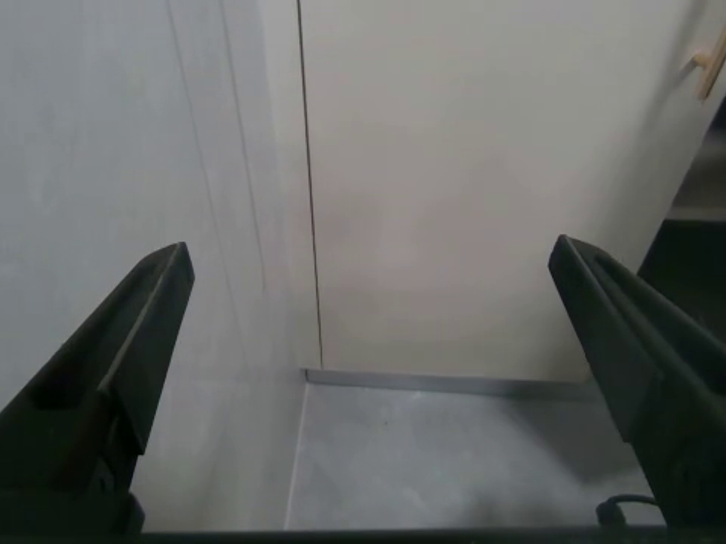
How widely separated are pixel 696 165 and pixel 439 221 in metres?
0.260

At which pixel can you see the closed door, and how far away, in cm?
[490, 180], 53.8 cm

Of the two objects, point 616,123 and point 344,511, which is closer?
point 616,123

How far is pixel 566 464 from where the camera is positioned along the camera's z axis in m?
0.766

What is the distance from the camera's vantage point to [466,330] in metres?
0.702

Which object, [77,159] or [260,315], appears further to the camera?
[260,315]

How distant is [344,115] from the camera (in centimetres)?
50.3

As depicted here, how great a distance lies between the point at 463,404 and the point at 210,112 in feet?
2.190

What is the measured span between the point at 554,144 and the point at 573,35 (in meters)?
0.103

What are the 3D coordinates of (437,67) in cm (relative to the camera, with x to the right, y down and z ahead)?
(6.9, -19.2, 46.4)

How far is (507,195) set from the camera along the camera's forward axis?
54.9cm

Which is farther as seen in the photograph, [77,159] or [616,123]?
[616,123]

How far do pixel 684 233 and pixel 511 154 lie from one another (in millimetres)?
222

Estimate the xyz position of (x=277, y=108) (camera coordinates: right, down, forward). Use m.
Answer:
(-0.088, -0.168, 0.498)

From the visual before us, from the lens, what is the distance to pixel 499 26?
1.426ft

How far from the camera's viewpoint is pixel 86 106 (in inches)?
7.00

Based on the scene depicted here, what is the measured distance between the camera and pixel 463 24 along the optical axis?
0.437m

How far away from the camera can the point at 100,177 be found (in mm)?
189
